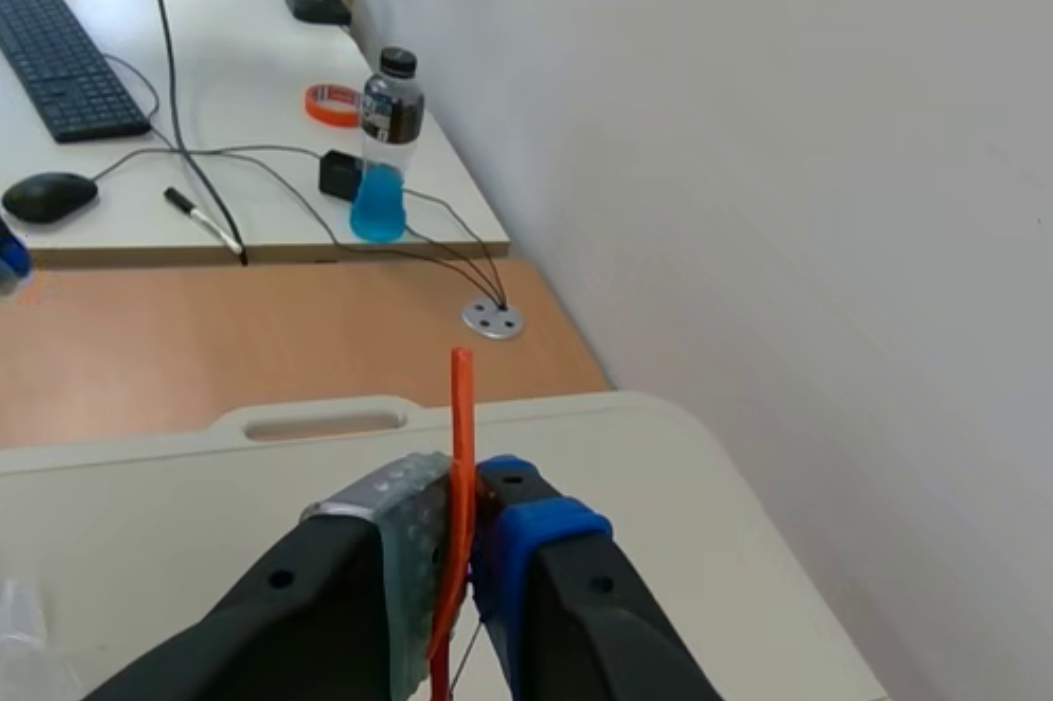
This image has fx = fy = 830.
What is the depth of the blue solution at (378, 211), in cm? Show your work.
Actual size ~ 9.1 cm
Edge pixels: (378, 164), (378, 242)
Apparent size = 242 - 164 = 78 px
Depth = focal length * actual size / apparent size = 830 * 9.1 / 78 = 96.8 cm
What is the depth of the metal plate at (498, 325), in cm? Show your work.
Actual size ~ 7.2 cm
Edge pixels: (464, 309), (521, 330)
Apparent size = sqrt((521 - 464)**2 + (330 - 309)**2) = 61 px
Depth = focal length * actual size / apparent size = 830 * 7.2 / 61 = 98.0 cm
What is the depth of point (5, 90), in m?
1.021
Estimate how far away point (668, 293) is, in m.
0.854
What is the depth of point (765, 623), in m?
0.502
